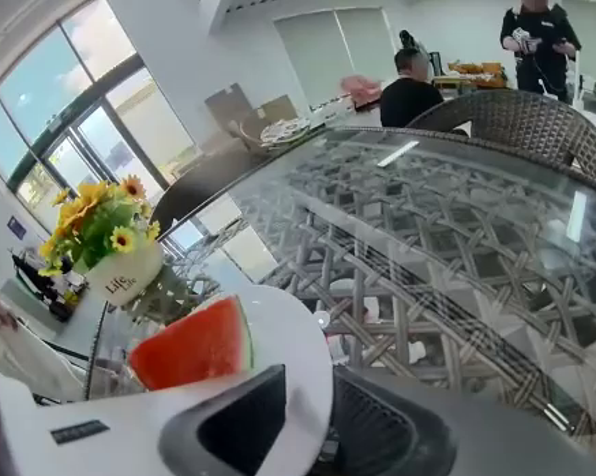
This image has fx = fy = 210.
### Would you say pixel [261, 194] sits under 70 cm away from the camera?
Yes.

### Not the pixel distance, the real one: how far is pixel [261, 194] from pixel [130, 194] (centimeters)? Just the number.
19.0

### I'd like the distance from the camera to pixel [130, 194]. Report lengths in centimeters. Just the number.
20.6

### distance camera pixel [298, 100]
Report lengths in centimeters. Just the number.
365.2

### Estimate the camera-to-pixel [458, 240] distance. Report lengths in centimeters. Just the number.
13.6

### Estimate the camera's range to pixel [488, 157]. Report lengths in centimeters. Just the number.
18.0

